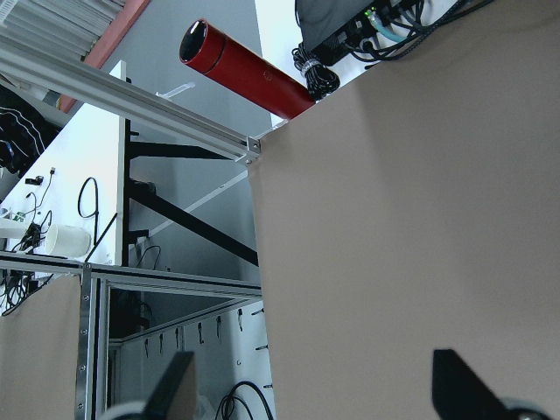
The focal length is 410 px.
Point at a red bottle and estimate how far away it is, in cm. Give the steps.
Position in the image: (245, 75)
Endpoints: (234, 92), (257, 56)
Size in pixels = sqrt((257 - 234)**2 + (92 - 56)**2) = 43 px
Actual size ~ 6.5 cm
Distance from the camera = focal length * actual size / size in pixels = 410 * 6.5 / 43 = 62.0 cm
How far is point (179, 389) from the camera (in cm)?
11.8
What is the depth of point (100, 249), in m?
1.073
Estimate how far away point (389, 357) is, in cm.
46.9
